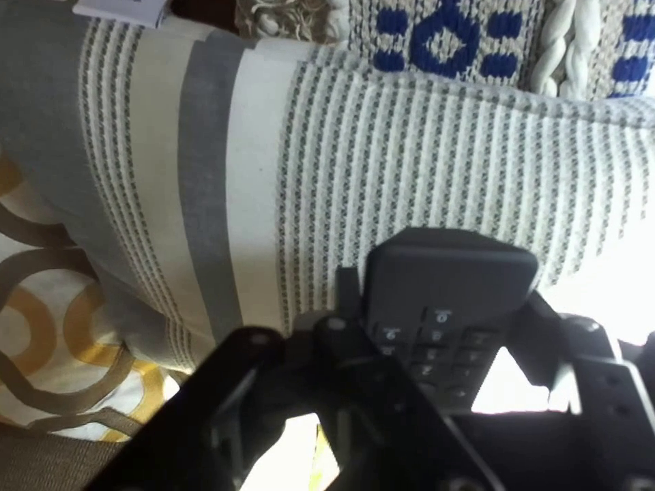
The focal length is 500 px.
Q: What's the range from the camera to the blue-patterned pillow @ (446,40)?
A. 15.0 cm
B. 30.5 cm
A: B
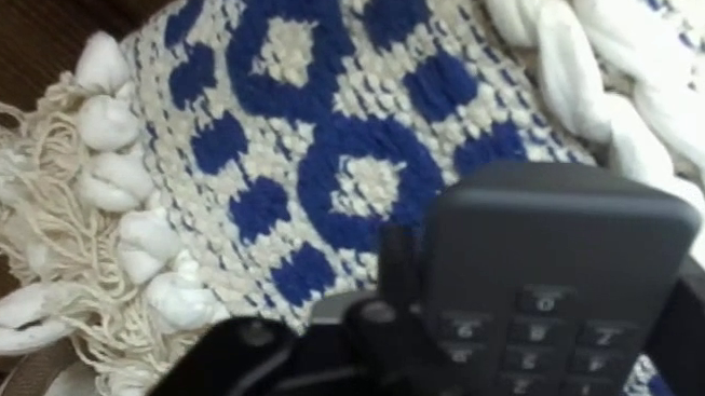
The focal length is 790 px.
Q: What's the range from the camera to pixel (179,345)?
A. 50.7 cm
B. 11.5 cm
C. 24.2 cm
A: C
